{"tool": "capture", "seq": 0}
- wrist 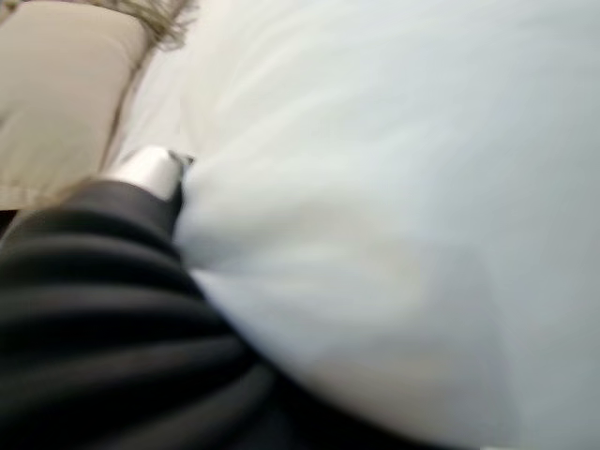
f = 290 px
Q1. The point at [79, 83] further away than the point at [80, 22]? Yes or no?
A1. no

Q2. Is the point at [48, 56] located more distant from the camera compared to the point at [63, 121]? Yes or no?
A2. yes

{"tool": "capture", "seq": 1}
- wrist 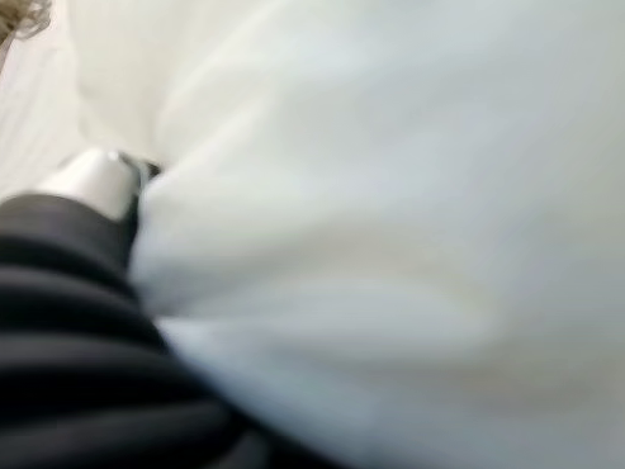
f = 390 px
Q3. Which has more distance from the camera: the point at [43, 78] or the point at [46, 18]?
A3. point at [46, 18]

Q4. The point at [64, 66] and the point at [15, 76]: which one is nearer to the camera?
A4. point at [64, 66]

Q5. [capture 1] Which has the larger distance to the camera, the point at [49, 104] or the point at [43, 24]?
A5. point at [43, 24]

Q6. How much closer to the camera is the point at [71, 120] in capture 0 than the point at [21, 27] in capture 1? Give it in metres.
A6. 0.158

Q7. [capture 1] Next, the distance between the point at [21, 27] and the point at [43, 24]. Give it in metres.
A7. 0.109

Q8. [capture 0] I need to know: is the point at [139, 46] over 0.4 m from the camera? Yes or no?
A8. yes

